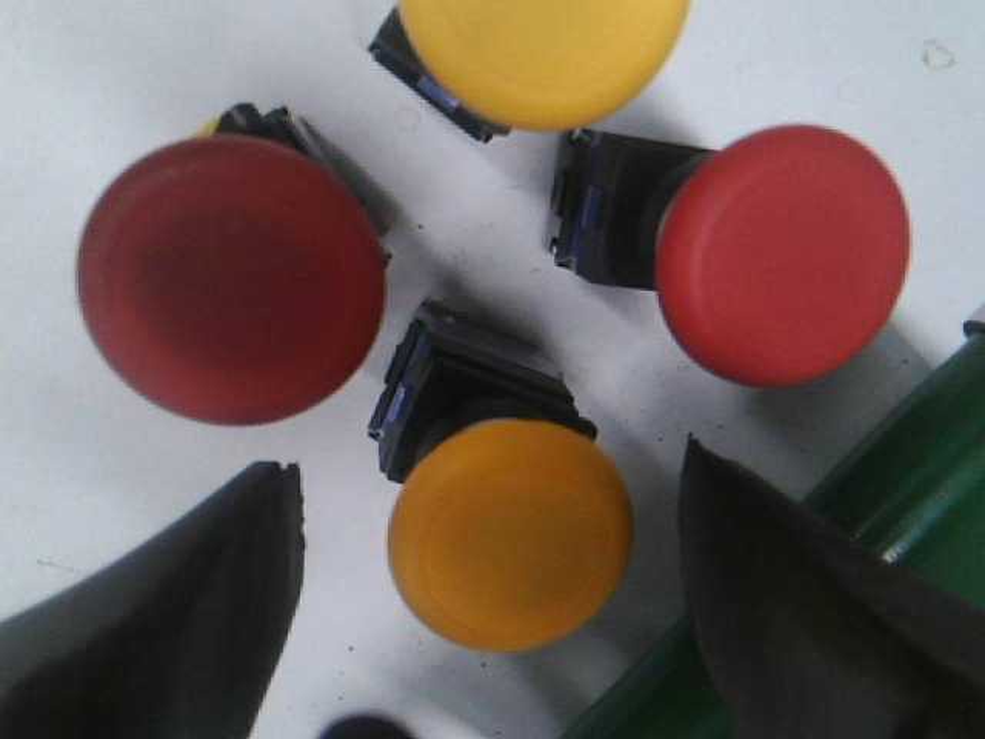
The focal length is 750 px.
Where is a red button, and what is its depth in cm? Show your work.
Position in the image: (234, 288)
Edge pixels: (79, 278), (383, 278)
Apparent size = 383 - 79 = 304 px
True size ≈ 3.8 cm
Depth = focal length × true size / apparent size = 750 × 3.8 / 304 = 9.4 cm
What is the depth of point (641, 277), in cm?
14.8
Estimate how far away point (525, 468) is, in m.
0.112
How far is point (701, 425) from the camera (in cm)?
20.1
